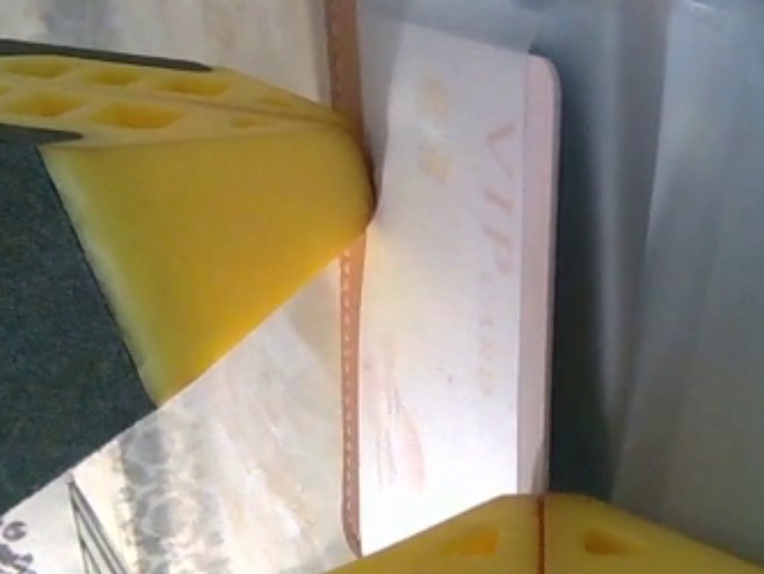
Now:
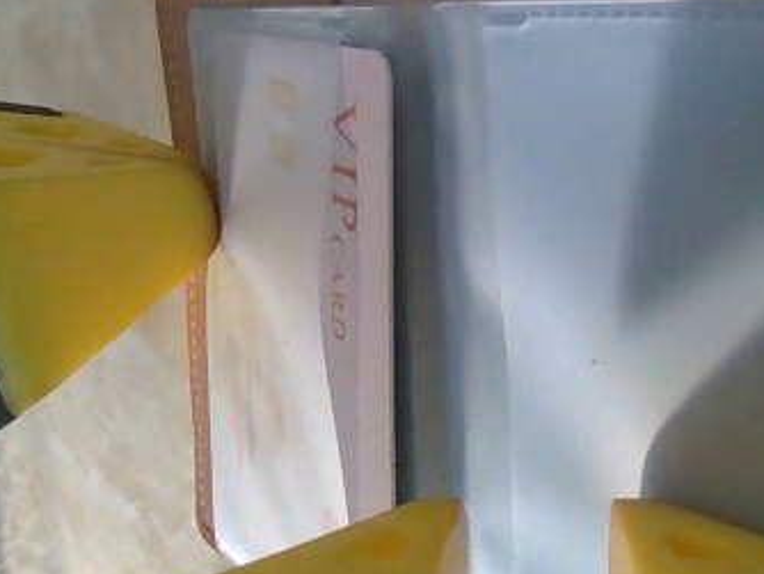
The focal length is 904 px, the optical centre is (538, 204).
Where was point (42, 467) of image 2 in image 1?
[204, 449]
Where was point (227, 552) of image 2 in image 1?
out of view
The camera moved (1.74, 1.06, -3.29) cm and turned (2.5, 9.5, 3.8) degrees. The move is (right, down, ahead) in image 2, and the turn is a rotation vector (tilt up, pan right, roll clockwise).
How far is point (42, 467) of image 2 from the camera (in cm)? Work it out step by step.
Same point in image 1: (204, 449)
Lens distortion: small
Corrected for the turn = (204, 449) rotated by (-2.5, -9.5, -3.8) degrees = (35, 542)
Shift in y = 542 - 467 = 75 px
Pixels from centre = 542 - 204 = 338 px
Depth = (focal length * move down - pixels from centre * move ahead) / shift = (904 * 1.06 - 338 * (-3.29)) / 75 = (958.24 - (-1112.02)) / 75 = 2070.26 / 75 = 27.6 cm
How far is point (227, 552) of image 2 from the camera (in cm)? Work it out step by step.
Same point in image 1: out of view, so can't triangulate
Depth by eye: about 17.3 cm
